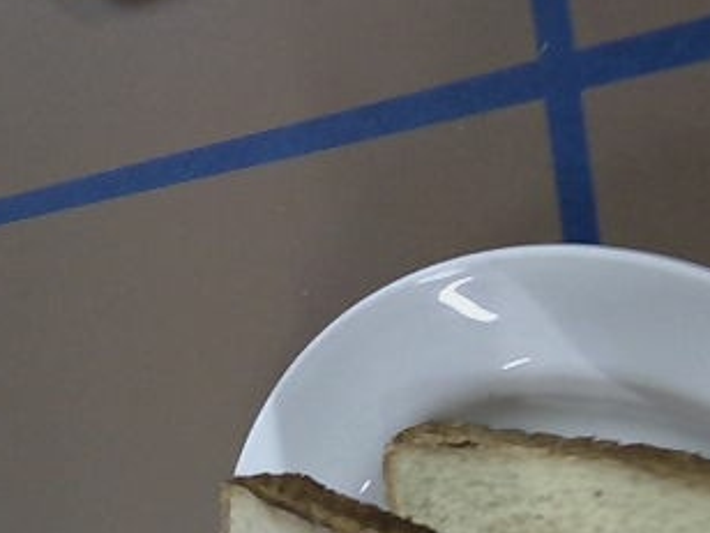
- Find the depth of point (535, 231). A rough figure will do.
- ~11 inches
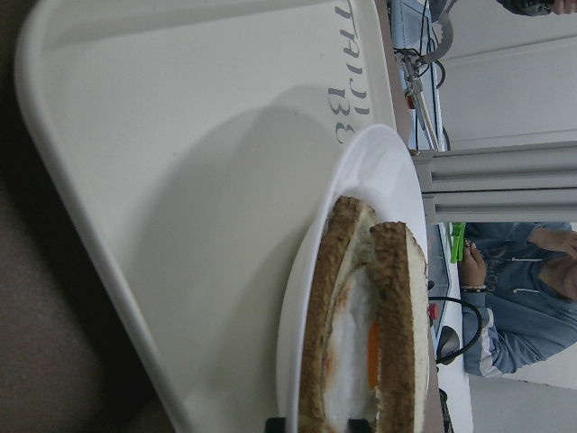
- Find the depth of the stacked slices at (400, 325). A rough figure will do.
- ~7 inches
